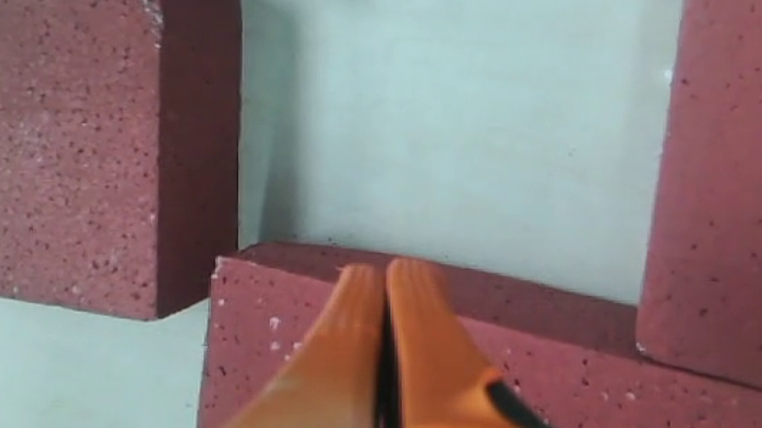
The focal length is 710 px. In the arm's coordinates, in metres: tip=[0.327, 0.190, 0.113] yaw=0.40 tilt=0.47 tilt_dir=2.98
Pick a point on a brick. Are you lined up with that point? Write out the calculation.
Brick: pixel (86, 79)
Spot straight below the gripper: (534, 188)
Offset right in the picture ≈ -0.143 m
Offset up in the picture ≈ 0.032 m
Picture right, in the arm's axes = (cos(yaw), sin(yaw)) = (cos(0.40), sin(0.40)) = (0.921, 0.389)
Picture up, in the arm's axes = (-sin(yaw), cos(yaw)) = (-0.389, 0.921)
Move = offset right × picture right + offset up × picture up = -0.143 × (0.921, 0.389) + 0.032 × (-0.389, 0.921) = (-0.144, -0.026) m
Target = tip + move = (0.327, 0.190) + (-0.144, -0.026) = (0.183, 0.164) m
Distance to move = √((-0.144)² + (-0.026)²) = 0.146 m
Lined up (within 0.02 m)? 0.146 ≥ 0.02, so no
